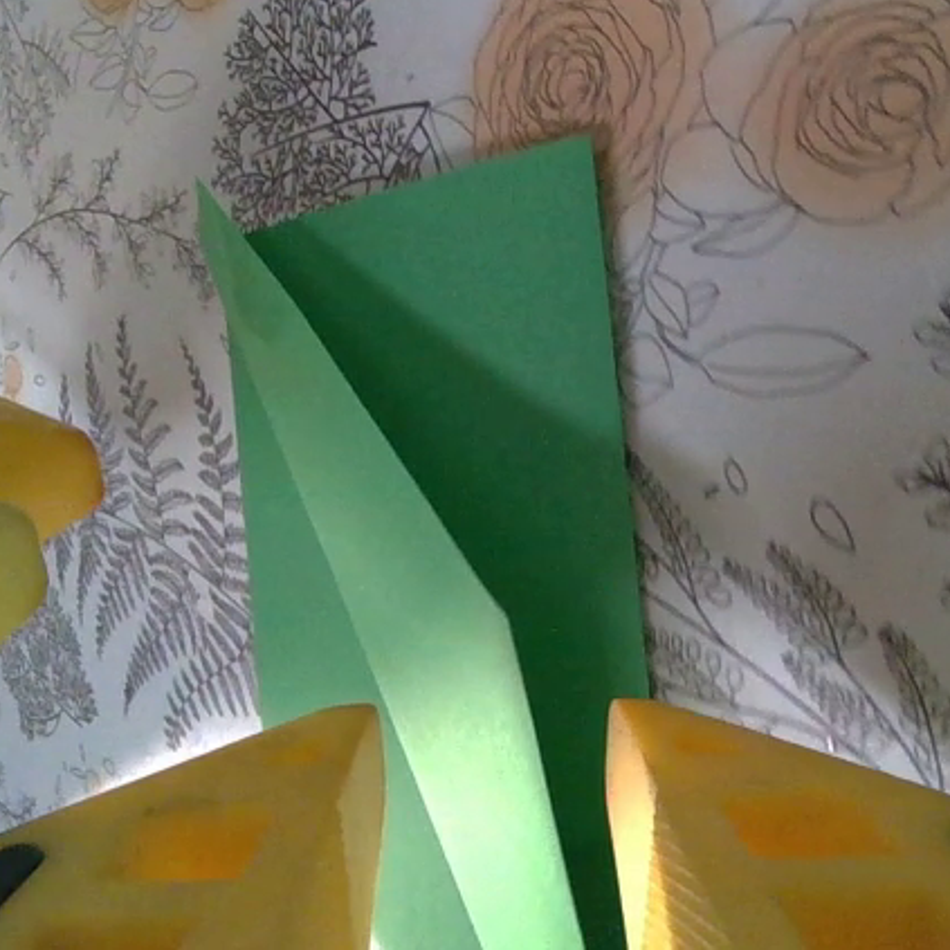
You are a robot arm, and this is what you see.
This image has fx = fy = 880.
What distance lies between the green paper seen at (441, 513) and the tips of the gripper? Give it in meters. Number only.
0.050
